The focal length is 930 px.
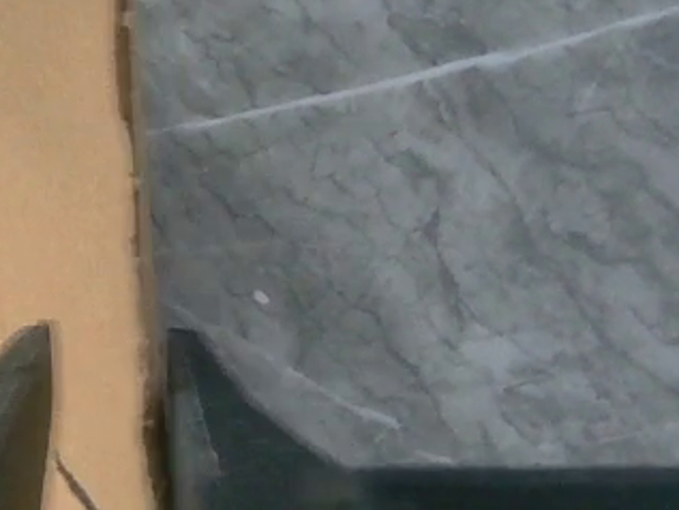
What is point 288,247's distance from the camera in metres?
0.245

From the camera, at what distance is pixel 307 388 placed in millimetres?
243

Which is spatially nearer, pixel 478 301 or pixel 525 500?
pixel 525 500

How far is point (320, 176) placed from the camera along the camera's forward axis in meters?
0.243

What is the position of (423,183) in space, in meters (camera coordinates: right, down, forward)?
(0.019, -0.018, 0.237)

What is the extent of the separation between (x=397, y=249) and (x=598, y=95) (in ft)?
0.189

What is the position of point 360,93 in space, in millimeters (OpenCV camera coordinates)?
(5, -41, 241)

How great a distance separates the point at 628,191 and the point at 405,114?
53 millimetres

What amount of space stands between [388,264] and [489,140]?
0.038m

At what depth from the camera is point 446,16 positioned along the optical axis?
0.775 feet

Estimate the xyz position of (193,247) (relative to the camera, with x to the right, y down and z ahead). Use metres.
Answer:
(-0.040, -0.002, 0.252)

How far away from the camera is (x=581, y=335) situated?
0.746ft

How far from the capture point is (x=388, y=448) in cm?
23.8

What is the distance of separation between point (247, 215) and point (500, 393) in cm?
7.7

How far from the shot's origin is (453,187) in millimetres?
235

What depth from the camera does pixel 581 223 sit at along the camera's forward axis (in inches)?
8.97

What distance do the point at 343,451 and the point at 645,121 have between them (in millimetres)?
105

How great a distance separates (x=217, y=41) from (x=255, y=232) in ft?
0.175

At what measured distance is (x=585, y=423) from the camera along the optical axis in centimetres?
22.7
